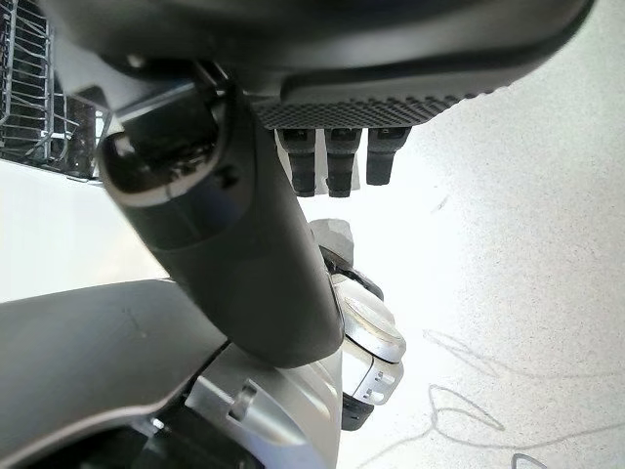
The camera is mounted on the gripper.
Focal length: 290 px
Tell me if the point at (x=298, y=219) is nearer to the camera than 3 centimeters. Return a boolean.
False
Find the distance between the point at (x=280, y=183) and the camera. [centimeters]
6.5 centimeters, roughly.
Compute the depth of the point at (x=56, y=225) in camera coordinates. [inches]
Roughly 17.3 inches.
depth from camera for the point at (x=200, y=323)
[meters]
Roughly 0.109 meters from the viewpoint.
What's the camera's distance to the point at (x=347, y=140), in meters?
Depth: 0.151 meters.
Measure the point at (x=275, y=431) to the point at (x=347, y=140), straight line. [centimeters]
The distance is about 13.1 centimeters.
